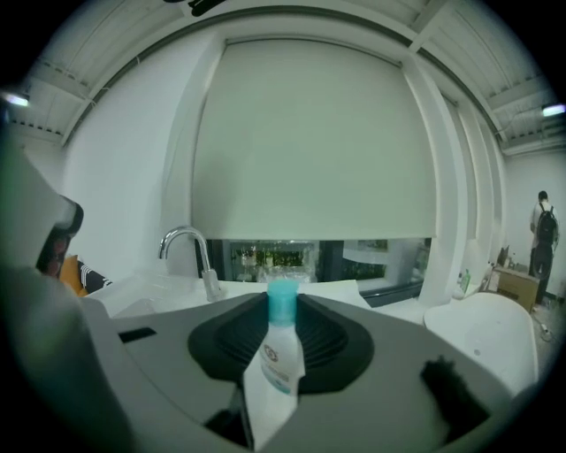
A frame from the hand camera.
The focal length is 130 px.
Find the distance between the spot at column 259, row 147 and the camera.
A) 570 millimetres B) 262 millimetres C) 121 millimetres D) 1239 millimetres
A)
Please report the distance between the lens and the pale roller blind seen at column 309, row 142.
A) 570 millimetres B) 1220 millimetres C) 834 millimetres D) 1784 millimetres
A)
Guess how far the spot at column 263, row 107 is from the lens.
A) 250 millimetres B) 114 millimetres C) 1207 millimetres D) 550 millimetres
D)
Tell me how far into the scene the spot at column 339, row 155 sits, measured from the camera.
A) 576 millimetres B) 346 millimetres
A)
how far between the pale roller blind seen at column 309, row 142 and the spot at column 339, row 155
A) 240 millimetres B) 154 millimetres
B)
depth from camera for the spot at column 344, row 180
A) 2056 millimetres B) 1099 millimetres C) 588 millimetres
C)
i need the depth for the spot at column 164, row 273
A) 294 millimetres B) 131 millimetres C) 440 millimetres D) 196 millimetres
C)
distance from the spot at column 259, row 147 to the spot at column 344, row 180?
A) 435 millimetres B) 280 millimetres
A)
